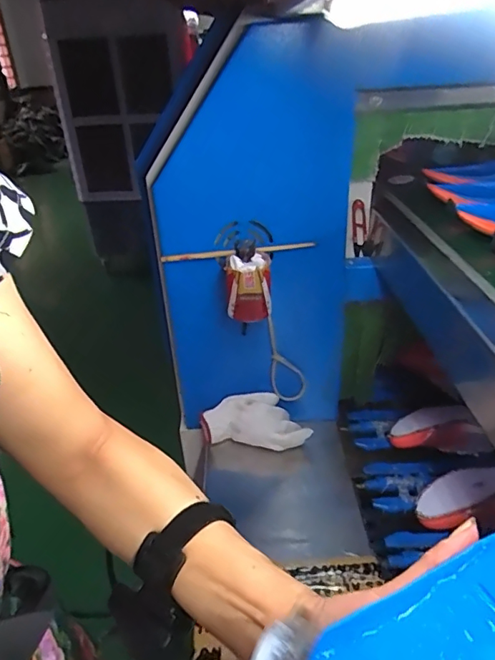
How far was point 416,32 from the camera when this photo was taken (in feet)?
1.804

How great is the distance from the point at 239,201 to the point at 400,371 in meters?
0.435

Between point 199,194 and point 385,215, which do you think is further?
point 199,194

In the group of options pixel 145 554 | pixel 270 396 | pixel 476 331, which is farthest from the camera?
pixel 270 396

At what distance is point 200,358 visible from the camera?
34.34 inches

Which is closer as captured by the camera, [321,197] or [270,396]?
[321,197]

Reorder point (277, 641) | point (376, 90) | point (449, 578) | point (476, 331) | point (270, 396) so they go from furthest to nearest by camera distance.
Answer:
point (270, 396) → point (376, 90) → point (476, 331) → point (449, 578) → point (277, 641)

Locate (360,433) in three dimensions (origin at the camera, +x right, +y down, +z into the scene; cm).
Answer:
(21.2, 19.3, 92.3)

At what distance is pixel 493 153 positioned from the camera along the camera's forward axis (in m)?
0.833

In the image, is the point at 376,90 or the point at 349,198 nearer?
the point at 376,90

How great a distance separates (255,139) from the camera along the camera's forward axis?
73.1cm

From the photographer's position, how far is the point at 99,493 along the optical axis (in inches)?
14.50

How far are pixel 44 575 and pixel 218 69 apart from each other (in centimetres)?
64.1

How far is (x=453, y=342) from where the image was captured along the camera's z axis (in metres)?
0.493

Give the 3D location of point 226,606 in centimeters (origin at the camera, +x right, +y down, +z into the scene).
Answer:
(-1.3, 17.3, 30.8)

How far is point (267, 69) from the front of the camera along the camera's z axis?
0.663 metres

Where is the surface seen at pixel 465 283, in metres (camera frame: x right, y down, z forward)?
(0.232, -0.049, 0.525)

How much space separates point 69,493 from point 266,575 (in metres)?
0.164

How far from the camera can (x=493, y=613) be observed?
23.6 centimetres

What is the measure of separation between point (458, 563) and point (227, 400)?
0.611 m

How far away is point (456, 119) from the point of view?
70.1 cm

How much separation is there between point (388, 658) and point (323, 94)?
0.638 metres
